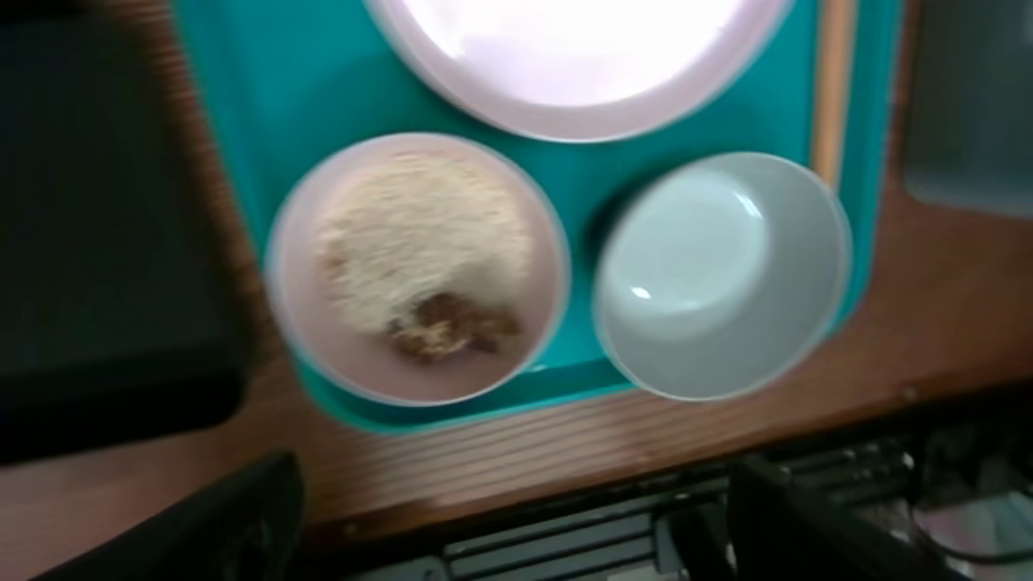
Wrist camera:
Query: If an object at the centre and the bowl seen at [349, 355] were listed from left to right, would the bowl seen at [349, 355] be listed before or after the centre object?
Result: Before.
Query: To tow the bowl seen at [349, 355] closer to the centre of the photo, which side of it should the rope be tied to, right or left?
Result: Right.
